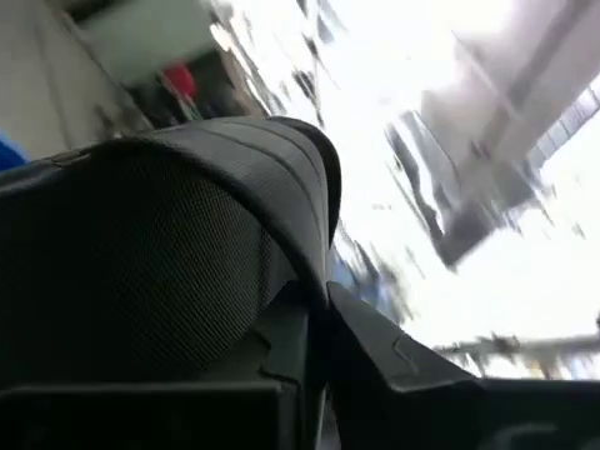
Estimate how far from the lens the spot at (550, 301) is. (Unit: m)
Estimated at 3.090 metres.
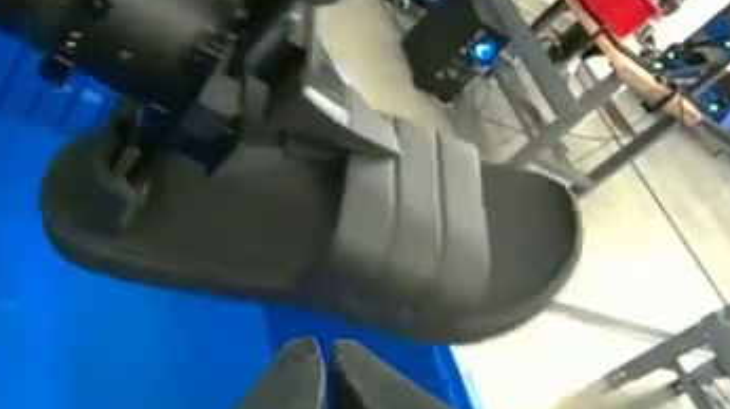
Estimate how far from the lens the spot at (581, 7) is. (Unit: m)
Estimated at 3.790 metres.
